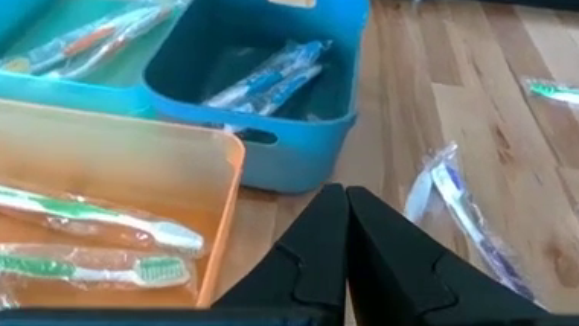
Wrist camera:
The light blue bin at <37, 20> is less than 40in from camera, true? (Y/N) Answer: Y
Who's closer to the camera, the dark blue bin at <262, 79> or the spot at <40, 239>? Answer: spot at <40, 239>
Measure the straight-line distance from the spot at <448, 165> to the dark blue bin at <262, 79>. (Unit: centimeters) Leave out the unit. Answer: 16.0
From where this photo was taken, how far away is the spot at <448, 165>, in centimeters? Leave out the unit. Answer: 37.5
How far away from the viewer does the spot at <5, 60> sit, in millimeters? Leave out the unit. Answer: 428
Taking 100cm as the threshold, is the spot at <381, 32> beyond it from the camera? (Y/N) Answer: N
